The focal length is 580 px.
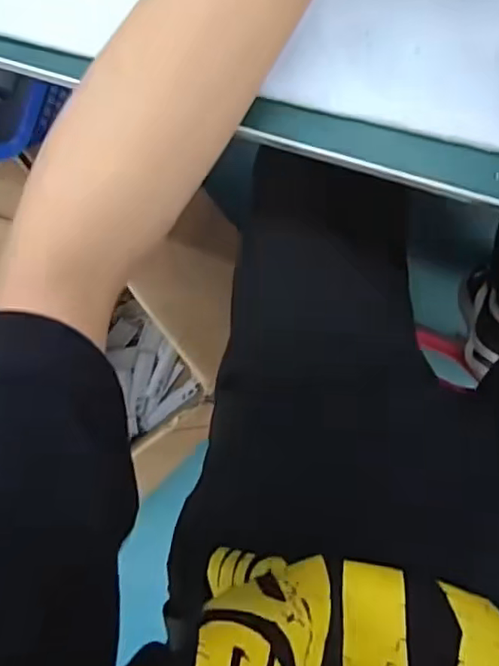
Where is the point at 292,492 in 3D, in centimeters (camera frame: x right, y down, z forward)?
(3.4, 12.3, 48.8)

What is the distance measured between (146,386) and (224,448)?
1.648ft

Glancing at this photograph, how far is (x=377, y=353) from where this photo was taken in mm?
494

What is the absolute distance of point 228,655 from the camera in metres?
0.213

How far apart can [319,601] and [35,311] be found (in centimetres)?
17.8

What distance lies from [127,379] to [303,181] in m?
0.605

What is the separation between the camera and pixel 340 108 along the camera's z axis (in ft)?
0.817

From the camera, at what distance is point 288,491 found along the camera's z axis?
0.488 m

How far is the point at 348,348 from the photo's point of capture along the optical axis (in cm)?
49.6

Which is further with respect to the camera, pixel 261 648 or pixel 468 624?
pixel 468 624

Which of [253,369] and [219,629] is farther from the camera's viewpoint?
[253,369]

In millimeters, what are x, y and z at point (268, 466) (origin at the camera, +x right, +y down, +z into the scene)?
(15, 104, 488)

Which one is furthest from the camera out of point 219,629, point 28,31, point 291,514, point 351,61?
point 291,514

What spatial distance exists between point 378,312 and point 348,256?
5.3 centimetres

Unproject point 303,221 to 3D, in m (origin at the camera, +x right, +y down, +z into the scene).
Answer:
(0.045, -0.093, 0.468)

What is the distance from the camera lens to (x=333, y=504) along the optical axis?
19.24 inches

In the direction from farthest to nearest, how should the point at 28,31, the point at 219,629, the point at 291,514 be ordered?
the point at 291,514 → the point at 28,31 → the point at 219,629

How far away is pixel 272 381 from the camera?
0.491m

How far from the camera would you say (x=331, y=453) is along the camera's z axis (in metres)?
0.495

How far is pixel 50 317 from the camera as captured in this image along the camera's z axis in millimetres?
231

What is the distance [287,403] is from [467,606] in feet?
0.720

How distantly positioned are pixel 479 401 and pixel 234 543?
21.8 cm

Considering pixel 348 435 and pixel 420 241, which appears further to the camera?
pixel 420 241
